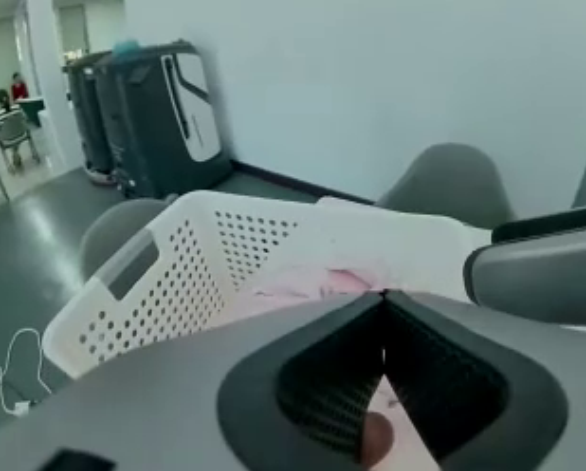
| the basket @ [186, 268] range from camera | 407 millimeters |
| depth reading for the spot at pixel [575, 166] | 949 millimeters |
| the spot at pixel [537, 131] z distance from camera | 970 millimeters |
| distance from the basket @ [186, 268] to the spot at pixel [457, 245] | 340 millimeters |
